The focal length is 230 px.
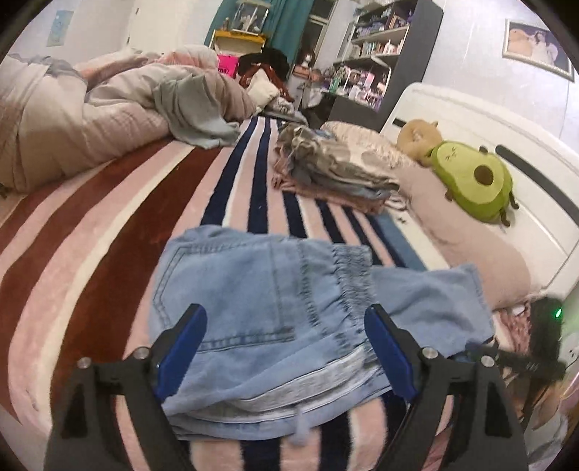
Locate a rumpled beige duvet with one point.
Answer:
(84, 114)

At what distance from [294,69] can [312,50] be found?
37.9 cm

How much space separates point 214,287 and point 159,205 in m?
0.202

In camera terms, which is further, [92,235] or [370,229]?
[370,229]

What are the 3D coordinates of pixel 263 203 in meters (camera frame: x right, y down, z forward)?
(-0.048, -0.059, 0.408)

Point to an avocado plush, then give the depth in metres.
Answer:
(472, 184), 0.580 metres

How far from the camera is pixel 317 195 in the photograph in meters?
0.494

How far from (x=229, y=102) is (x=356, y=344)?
2.966 ft

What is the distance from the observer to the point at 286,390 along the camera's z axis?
131 mm

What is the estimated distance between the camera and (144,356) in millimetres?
61

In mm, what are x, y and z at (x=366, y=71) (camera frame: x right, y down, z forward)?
(756, -1612, 1705)

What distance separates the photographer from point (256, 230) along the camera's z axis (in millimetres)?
332

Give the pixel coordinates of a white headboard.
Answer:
(470, 126)

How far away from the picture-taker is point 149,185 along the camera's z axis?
13.30 inches

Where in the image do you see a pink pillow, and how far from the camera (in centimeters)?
[454, 225], 49.1 centimeters

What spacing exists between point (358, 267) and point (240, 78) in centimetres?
228.4

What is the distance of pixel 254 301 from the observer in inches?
7.42

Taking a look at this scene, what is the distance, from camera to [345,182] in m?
0.488

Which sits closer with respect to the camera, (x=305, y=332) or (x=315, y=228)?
(x=305, y=332)

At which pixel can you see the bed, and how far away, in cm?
[113,225], 23.8 cm

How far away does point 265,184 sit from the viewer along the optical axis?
0.475 m
